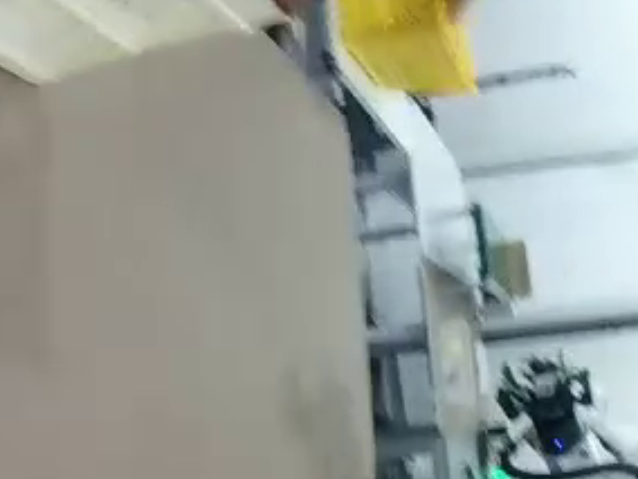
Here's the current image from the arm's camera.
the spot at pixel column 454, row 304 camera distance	3014 mm
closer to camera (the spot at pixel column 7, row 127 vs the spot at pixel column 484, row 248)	The spot at pixel column 7, row 127
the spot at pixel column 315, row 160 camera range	1175 mm
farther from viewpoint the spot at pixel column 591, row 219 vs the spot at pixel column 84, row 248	The spot at pixel column 591, row 219
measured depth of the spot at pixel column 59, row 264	563 mm
